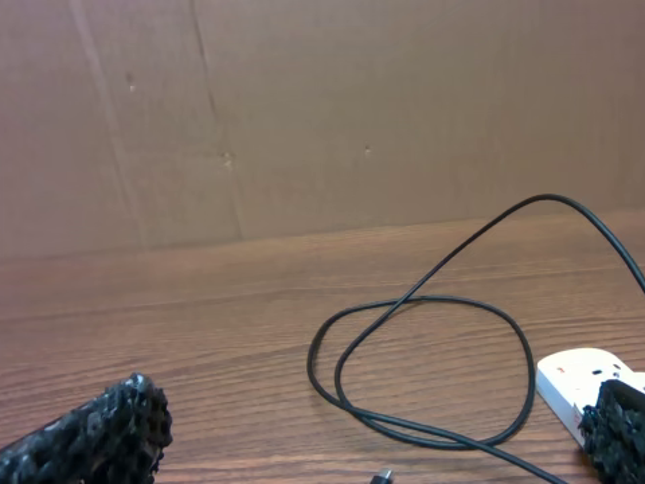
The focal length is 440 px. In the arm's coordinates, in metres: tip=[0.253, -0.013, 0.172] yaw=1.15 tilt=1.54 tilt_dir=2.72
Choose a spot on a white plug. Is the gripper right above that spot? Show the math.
White plug: pixel (574, 370)
Spot straight below the gripper: below the picture
Gap right in the picture ≈ 0.127 m
Gap up in the picture ≈ 0.173 m
Picture right, in the arm's axes = (cos(yaw), sin(yaw)) = (cos(1.15), sin(1.15)) = (0.408, 0.913)
Picture up, in the arm's axes = (-sin(yaw), cos(yaw)) = (-0.913, 0.408)
Move = gap right * picture right + gap up * picture up = 0.127 * (0.408, 0.913) + 0.173 * (-0.913, 0.408) = (-0.106, 0.187) m
Goal = tip + move = (0.253, -0.013) + (-0.106, 0.187) = (0.147, 0.174) m
Distance to move = sqrt((-0.106)^2 + 0.187^2) = 0.215 m
Lined up (within 0.02 m)? 0.215 >= 0.02, so no
